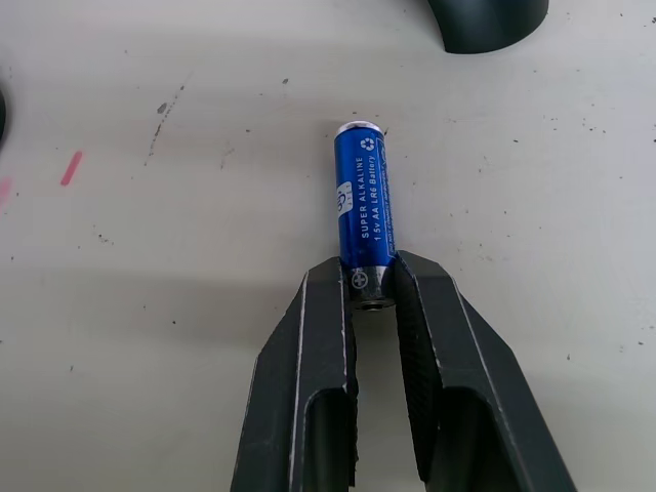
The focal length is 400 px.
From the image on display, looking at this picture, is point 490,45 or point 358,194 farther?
point 490,45

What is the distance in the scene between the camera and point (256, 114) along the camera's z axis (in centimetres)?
12.4

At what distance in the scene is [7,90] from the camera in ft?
0.42

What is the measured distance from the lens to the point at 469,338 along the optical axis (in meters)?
0.07

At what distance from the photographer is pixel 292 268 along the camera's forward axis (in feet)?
0.35

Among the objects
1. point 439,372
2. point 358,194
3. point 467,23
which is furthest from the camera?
point 467,23

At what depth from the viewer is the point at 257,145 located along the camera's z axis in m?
0.12

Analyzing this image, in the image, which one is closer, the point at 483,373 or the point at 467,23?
the point at 483,373

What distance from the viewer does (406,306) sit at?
8.1cm

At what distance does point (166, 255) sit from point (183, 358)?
2.9cm

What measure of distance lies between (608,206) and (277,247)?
0.10 m

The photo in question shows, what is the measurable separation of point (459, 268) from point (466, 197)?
0.071 feet

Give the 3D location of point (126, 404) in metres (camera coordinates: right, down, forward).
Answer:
(-0.049, 0.040, 0.096)

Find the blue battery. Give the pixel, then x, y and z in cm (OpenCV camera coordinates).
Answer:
[363,206], at (0.9, -0.9, 9.8)

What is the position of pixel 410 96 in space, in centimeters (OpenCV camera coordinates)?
(2.6, -4.6, 12.4)

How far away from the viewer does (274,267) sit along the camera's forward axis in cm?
10.8

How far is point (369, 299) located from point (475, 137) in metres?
0.06

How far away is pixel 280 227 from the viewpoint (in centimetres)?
11.2
